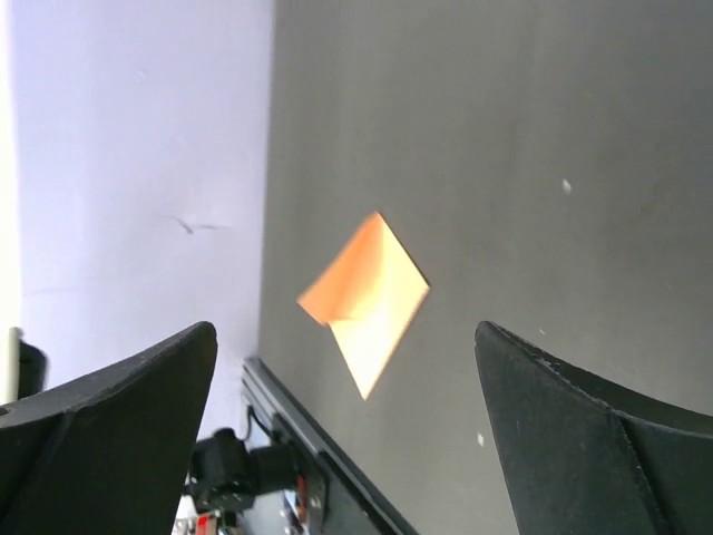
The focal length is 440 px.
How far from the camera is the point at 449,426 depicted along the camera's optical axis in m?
0.346

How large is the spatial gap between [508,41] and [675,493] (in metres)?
0.306

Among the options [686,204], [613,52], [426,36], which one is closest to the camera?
[686,204]

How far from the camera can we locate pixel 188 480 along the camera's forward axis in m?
0.513

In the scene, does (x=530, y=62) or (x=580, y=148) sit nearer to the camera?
(x=580, y=148)

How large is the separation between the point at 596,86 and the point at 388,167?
0.210 meters

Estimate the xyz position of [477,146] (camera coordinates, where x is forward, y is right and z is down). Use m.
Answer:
(0.319, 0.089, -0.091)

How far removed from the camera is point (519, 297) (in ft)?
0.939

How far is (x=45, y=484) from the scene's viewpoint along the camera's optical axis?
6.5 cm

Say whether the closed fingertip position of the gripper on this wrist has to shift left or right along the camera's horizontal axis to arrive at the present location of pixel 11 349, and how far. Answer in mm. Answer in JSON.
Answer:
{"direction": "left", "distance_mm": 281}

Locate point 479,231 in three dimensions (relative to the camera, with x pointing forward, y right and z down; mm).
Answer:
(318, 90, -29)

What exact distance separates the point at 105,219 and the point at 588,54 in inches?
29.15

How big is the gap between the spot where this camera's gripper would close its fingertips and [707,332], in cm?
16.9

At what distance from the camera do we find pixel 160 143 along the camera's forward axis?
75.0 centimetres

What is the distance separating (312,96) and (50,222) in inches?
18.65

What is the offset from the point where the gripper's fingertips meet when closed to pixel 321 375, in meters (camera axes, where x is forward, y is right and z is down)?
(0.409, -0.041, 0.112)

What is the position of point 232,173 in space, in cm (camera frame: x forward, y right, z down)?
(81.4, -23.2, -18.3)

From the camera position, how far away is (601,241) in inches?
9.38

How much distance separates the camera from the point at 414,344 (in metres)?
0.385

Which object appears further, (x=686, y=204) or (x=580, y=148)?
(x=580, y=148)

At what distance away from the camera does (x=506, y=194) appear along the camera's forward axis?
29.7 centimetres

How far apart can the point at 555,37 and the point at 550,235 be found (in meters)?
0.120

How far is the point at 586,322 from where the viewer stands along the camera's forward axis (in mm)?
245

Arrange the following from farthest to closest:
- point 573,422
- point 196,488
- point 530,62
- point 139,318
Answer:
point 139,318, point 196,488, point 530,62, point 573,422

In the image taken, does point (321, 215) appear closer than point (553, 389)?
No

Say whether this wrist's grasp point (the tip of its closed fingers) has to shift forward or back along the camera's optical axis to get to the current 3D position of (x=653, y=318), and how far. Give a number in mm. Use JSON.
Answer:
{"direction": "forward", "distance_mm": 66}

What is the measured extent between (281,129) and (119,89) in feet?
0.909
